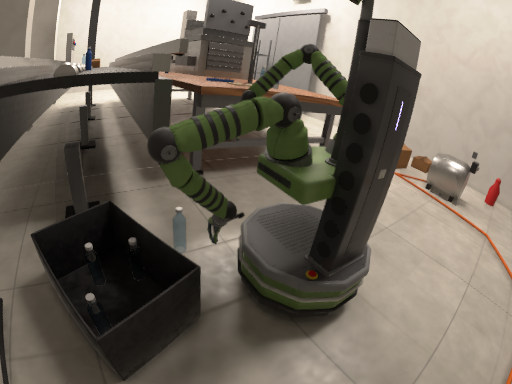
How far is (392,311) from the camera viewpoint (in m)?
1.071

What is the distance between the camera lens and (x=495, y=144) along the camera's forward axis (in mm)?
2889

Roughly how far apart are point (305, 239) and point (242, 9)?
3492mm

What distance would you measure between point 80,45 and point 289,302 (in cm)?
999.6

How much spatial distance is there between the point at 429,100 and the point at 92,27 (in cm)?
729.7

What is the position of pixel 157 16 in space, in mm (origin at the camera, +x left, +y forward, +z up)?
(3667, 7457, 6534)

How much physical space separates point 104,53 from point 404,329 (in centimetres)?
1031.9

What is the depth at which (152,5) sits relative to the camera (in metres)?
7.122

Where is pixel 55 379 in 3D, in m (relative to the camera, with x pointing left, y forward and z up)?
(0.707, 0.524, -0.661)

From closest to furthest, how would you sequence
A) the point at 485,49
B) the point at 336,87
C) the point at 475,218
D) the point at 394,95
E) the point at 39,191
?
1. the point at 394,95
2. the point at 336,87
3. the point at 39,191
4. the point at 475,218
5. the point at 485,49

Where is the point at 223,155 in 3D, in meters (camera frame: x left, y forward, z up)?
(0.350, 2.721, 0.394)

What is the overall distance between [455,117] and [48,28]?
359.23 inches

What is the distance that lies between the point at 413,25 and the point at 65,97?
927.8cm

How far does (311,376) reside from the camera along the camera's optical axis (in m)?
0.762

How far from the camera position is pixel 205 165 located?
2.402 m

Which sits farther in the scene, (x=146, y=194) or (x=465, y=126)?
(x=465, y=126)

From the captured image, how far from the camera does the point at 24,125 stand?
1.357 metres

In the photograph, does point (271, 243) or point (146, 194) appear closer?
point (271, 243)

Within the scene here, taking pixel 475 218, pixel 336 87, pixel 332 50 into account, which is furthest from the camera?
pixel 332 50

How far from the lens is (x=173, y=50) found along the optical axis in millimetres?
1245

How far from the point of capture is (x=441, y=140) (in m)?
3.758

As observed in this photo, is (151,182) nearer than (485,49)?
Yes

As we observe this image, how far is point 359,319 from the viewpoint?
1.026 m
